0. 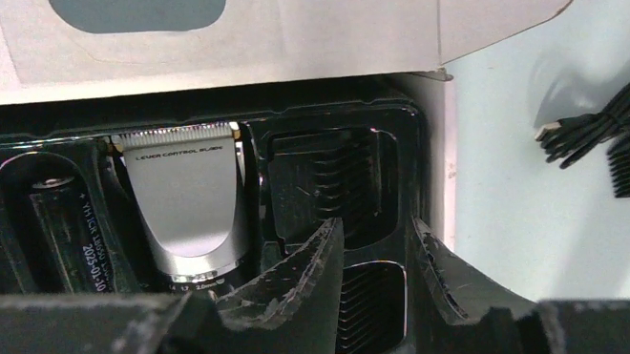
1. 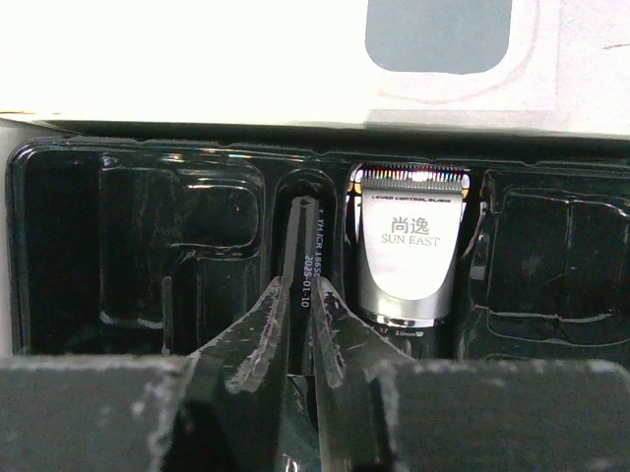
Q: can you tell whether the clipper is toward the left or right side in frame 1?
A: right
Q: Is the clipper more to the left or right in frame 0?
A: left
